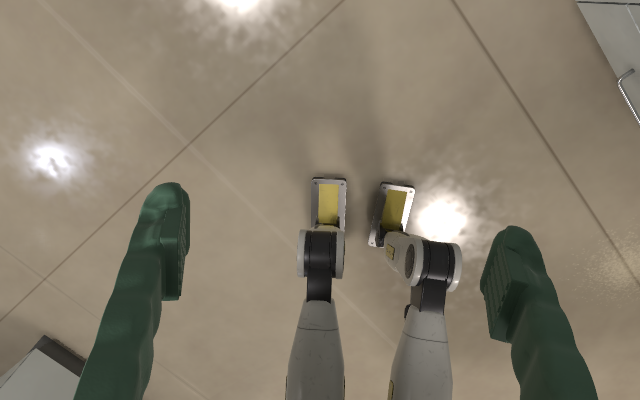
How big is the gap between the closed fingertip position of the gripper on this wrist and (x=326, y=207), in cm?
107.7

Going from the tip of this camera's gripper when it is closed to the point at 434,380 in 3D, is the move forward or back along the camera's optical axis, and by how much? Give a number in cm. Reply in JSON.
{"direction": "forward", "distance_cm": 53.9}

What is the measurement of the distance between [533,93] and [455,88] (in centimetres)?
20.9

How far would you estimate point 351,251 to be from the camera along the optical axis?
4.494 ft

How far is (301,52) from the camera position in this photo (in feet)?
3.596

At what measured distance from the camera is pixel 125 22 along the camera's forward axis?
1.086 m

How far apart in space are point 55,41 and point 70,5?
0.363 ft

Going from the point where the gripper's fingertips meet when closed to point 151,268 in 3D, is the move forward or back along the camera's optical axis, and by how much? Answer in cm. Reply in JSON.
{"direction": "back", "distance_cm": 5.5}

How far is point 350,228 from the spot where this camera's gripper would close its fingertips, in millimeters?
1160

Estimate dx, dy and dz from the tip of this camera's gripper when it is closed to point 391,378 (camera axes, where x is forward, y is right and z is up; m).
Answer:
(0.596, 0.126, -0.318)

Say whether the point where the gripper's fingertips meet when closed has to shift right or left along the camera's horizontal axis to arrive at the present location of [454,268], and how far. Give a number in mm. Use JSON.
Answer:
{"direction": "right", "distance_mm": 239}

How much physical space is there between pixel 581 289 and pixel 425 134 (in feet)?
2.577

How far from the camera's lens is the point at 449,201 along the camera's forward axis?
1.268 metres

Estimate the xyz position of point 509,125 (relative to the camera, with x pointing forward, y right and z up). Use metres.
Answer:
(1.153, 0.529, 0.208)

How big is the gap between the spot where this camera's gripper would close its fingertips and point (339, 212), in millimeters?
1105

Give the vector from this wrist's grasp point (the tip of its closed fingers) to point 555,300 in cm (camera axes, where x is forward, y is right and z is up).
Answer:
(-4.3, 6.7, -1.6)

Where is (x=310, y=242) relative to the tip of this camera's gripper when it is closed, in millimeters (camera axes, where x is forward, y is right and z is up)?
(594, -26, -63)

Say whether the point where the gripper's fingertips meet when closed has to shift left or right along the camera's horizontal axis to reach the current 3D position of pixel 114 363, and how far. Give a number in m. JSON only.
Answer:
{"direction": "left", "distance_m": 0.052}

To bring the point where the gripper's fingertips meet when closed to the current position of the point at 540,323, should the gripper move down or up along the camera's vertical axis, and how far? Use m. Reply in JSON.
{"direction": "down", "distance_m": 0.020}

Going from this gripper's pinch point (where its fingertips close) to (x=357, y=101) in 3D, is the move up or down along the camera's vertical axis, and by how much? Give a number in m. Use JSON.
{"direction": "up", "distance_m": 0.289}
